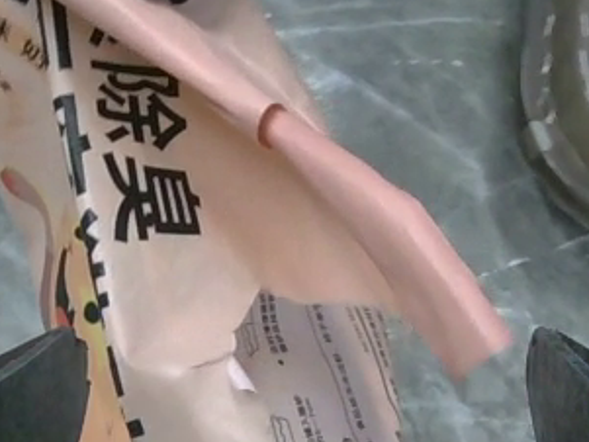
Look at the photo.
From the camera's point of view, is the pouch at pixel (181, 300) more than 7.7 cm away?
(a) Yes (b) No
(a)
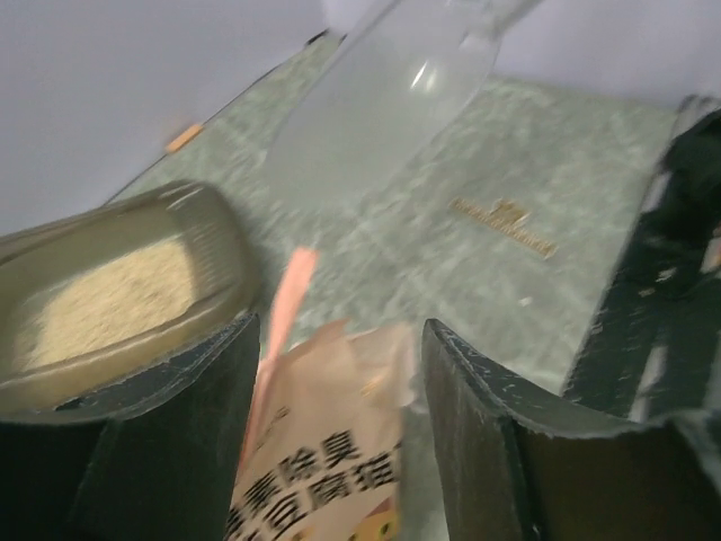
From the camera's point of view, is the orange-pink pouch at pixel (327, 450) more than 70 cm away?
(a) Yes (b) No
(b)
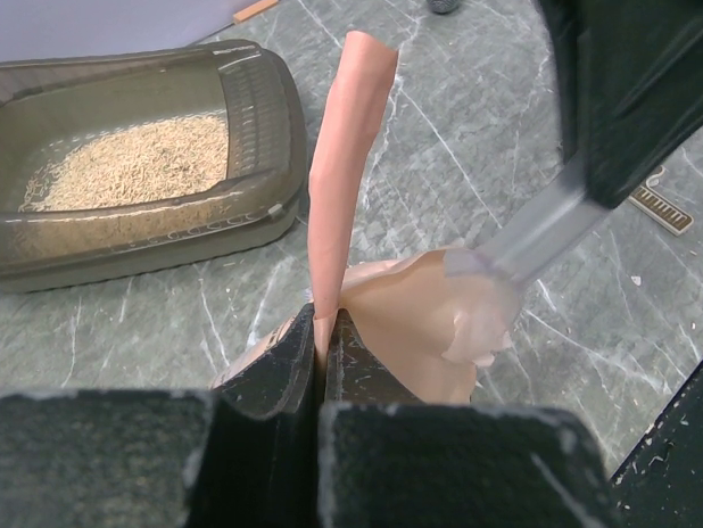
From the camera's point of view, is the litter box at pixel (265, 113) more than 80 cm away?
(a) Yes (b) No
(b)
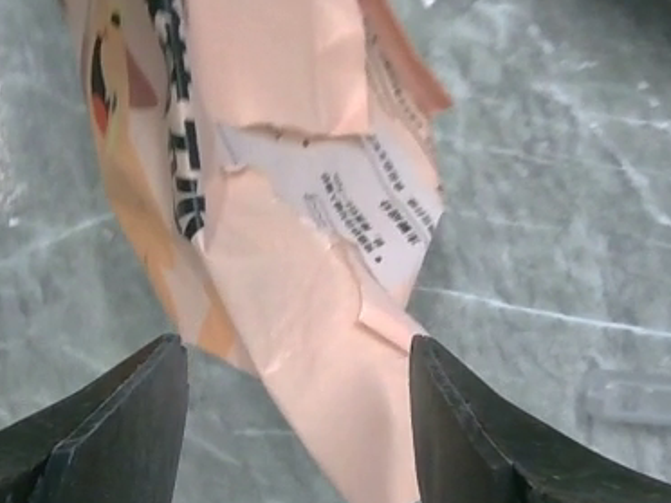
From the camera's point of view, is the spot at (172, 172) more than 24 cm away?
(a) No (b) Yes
(a)
